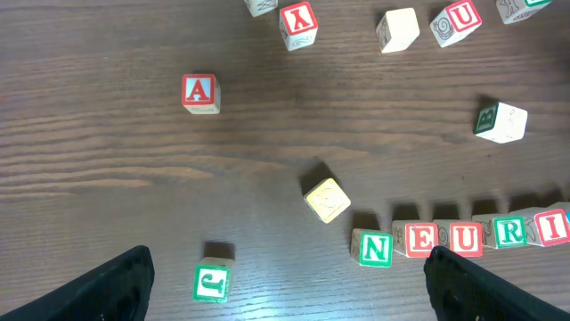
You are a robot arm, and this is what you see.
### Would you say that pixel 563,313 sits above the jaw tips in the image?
No.

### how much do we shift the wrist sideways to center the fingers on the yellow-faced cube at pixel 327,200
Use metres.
Should be 0.04 metres right.

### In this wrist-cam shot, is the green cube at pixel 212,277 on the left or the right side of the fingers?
For the green cube at pixel 212,277, it's left.

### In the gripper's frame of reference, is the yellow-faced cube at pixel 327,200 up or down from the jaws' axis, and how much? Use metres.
Move the gripper 0.07 metres down.

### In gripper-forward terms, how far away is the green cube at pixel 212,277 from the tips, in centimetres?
11 centimetres from the fingertips.

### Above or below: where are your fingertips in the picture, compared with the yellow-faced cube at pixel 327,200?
The fingertips appear below the yellow-faced cube at pixel 327,200 in the picture.

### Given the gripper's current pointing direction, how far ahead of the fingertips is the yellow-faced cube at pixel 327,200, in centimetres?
The yellow-faced cube at pixel 327,200: 15 centimetres.

